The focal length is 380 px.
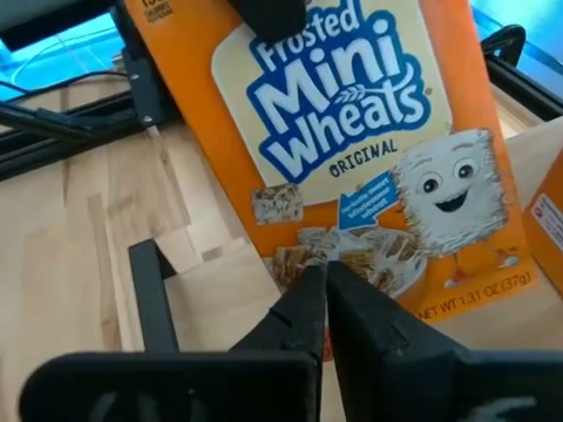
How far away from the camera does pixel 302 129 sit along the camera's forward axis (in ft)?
0.356

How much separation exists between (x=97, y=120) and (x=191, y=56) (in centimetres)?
44.6

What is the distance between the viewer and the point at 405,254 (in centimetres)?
12.4

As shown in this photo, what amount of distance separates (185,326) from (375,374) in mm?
131

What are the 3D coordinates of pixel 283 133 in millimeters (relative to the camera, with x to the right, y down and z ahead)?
(1, -22, 109)

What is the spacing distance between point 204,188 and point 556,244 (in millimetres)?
343

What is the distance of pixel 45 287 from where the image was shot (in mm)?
376

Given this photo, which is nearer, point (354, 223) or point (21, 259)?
point (354, 223)

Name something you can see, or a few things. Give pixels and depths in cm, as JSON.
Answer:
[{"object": "held box", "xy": [366, 152], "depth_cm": 11.3}]

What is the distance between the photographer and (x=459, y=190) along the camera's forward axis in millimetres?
120

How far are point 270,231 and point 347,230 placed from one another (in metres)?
0.024

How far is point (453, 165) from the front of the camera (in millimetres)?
117

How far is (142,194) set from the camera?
43.7cm

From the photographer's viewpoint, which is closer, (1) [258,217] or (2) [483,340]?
(1) [258,217]

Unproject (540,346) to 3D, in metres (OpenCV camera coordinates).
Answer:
(0.104, 0.055, 0.149)

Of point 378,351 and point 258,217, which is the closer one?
point 378,351

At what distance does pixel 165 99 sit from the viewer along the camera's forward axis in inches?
19.56

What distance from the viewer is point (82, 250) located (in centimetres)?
39.8
